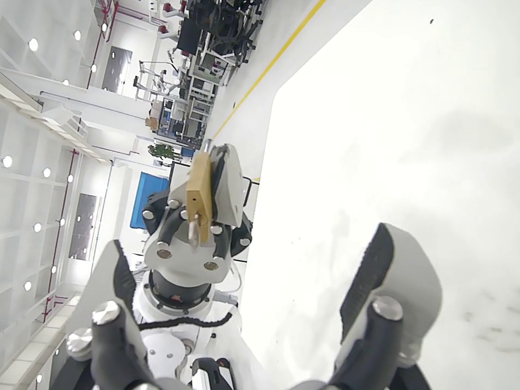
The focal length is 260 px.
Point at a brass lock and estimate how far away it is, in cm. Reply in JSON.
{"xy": [199, 193], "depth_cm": 14.1}
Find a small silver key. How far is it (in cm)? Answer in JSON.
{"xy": [193, 230], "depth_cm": 15.1}
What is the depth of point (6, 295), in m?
4.276
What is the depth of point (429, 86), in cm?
23.9
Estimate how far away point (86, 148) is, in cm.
544.4
